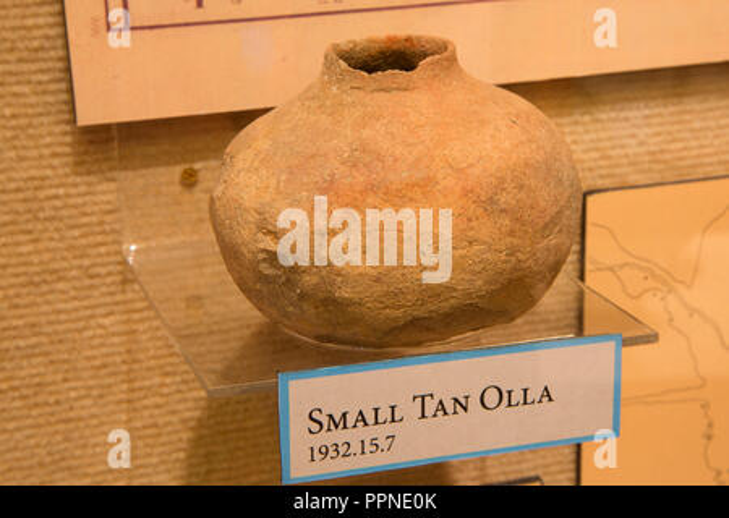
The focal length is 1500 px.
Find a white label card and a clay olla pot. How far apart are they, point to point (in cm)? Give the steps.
White label card: at (447, 407), depth ≈ 59.3 cm
Clay olla pot: at (396, 201), depth ≈ 54.4 cm
Difference across the image ≈ 8.2 cm
Depth difference = 59.3 - 54.4 = 4.9 cm
Straight-line distance = sqrt(difference across the image^2 + depth difference^2) = sqrt(8.2^2 + 4.9^2) = 9.6 cm
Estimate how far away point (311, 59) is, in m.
0.673
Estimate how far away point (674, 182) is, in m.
0.761
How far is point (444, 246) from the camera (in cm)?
54.7
